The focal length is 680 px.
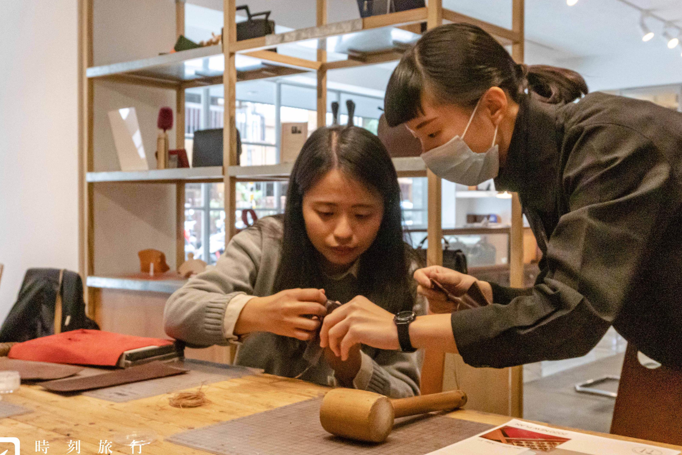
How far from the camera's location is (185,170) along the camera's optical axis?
3.07m

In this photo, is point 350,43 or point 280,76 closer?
point 350,43

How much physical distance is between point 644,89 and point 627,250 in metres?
9.68

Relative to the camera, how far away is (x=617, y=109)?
996 millimetres

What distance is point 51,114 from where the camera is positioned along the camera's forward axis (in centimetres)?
367

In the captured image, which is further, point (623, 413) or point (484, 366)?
point (623, 413)

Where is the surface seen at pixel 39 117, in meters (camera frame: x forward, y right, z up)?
(3.76, -1.64, 0.60)

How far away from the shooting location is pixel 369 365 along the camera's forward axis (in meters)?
1.38

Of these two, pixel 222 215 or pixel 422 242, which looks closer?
pixel 422 242

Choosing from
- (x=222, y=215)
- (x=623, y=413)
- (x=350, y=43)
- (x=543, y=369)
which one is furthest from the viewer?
(x=222, y=215)

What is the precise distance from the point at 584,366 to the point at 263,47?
380cm

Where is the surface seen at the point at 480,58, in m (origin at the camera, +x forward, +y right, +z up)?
(1.14, 0.24, 0.29)

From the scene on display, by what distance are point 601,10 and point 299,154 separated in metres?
6.09

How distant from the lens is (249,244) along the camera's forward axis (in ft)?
5.91

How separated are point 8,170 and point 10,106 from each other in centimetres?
36

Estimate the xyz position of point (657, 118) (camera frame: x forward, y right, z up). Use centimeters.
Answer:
(99, 47, 16)

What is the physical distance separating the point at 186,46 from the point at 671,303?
2.69 meters

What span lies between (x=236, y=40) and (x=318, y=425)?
2.16m

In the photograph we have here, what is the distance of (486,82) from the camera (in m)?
1.15

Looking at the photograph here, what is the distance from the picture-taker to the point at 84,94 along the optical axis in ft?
11.4

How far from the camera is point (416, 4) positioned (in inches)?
94.4

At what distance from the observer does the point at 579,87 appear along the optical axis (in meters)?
1.24

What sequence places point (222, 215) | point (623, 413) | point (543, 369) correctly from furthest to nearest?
point (222, 215) → point (543, 369) → point (623, 413)
